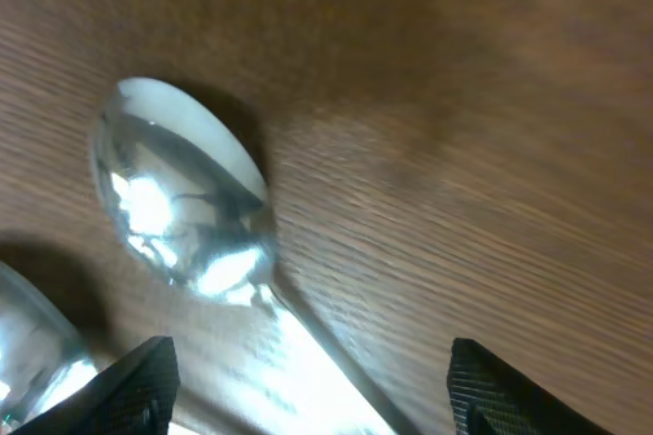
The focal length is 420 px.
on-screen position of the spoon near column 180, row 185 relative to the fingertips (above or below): above
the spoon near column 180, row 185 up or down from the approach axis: up
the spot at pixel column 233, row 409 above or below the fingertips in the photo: below
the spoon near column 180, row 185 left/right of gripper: left
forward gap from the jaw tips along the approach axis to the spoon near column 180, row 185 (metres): 0.024
